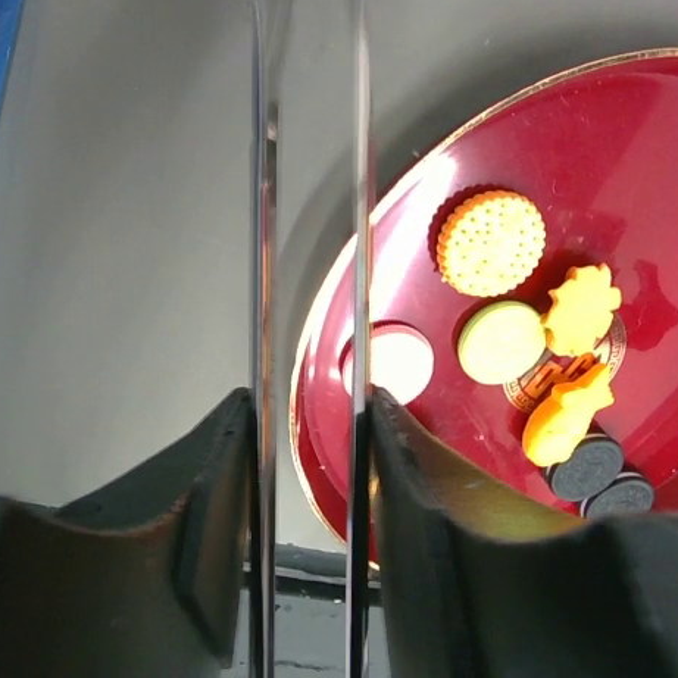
- Sideways, where's the glossy red plate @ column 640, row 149 compared to the fingertips (millimetres)? No need to be exact.
- 147 mm to the right
- What left-right shift would put the TCP in line with the round orange cookie @ column 490, row 247 (millimetres)? No need to be exact.
- 78 mm to the right
- Estimate the camera's range to the round orange cookie @ column 490, row 247. Use millimetres. No need to be exact.
- 250 mm
- how far ahead along the gripper direction is the glossy red plate
Use millimetres. No need to be exact.
- 145 mm
